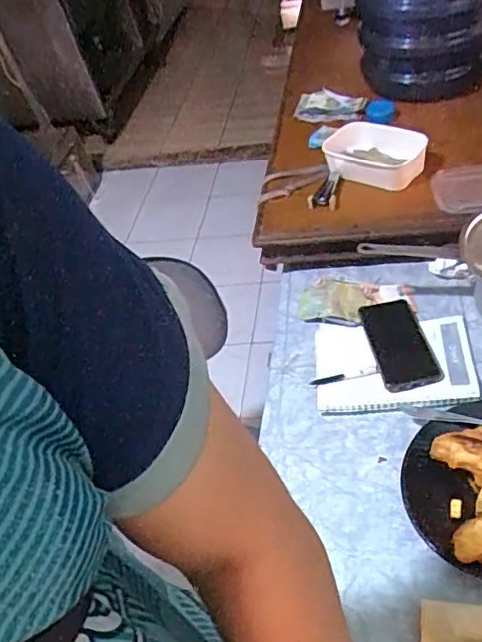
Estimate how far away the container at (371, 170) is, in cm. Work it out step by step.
Endpoints: (322, 145), (424, 166)
Physical span ≈ 17.8 cm
Span in the image = √((424 − 322)² + (166 − 145)²) = 104 px
Focal length ≈ 590 px
Distance = focal length × physical span / span in the image = 590 × 17.8 / 104 = 101.0 cm
